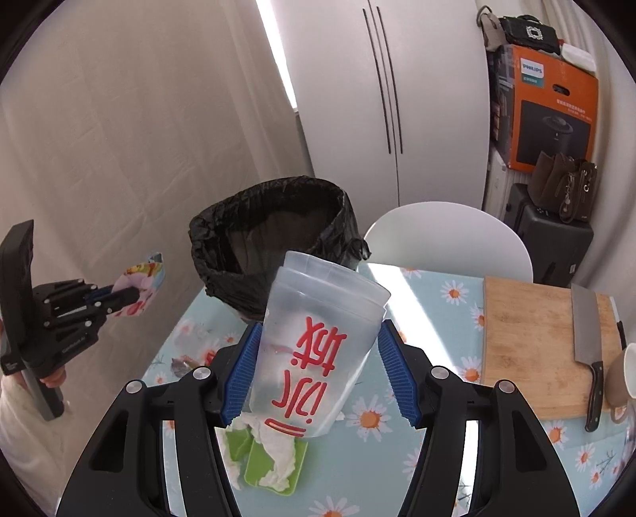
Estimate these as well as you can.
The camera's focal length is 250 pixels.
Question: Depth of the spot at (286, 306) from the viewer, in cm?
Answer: 10.3

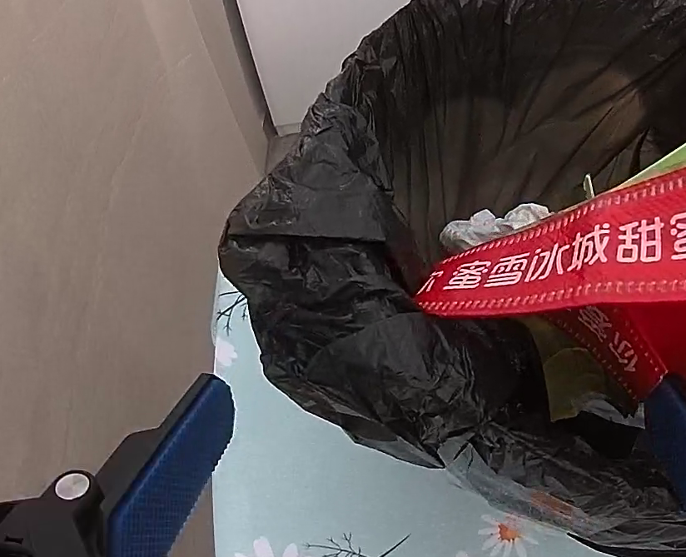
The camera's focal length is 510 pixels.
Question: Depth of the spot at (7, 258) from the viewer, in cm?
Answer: 38.4

